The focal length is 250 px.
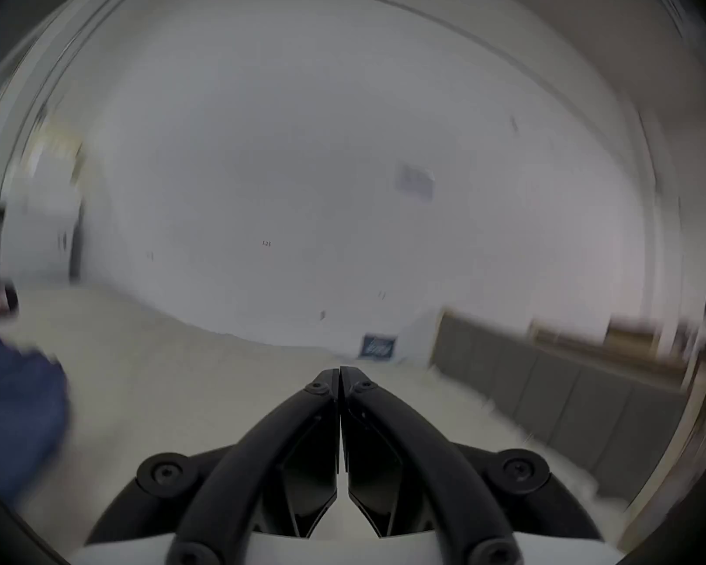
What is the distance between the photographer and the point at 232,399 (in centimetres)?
56.6

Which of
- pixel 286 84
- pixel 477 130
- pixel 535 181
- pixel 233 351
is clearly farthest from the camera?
pixel 535 181

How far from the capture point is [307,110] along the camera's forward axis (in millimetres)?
1077

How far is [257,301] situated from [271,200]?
48.7 centimetres

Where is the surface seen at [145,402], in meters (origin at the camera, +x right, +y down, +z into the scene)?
(-0.485, 0.298, 0.408)

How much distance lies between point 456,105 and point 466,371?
5.066 ft

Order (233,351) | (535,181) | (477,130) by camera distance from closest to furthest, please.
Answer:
(233,351) < (477,130) < (535,181)

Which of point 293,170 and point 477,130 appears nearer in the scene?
point 293,170

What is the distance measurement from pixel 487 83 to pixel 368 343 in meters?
2.02

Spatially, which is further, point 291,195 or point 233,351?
point 291,195

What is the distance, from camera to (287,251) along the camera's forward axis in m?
1.14

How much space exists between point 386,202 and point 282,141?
61.9 cm

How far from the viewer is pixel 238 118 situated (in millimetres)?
1003

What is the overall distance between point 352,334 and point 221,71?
1.66 meters

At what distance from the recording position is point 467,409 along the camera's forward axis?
0.66 metres

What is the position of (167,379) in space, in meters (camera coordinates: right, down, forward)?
(-0.515, 0.284, 0.539)

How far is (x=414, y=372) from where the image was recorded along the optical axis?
0.97 meters

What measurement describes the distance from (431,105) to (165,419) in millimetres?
1847

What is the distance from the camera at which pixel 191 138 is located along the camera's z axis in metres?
0.96

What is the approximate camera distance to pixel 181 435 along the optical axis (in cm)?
37.1

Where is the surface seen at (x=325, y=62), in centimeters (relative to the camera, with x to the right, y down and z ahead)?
(-14.8, -126.9, 105.5)

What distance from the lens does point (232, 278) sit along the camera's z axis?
1088mm

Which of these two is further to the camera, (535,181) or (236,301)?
(535,181)
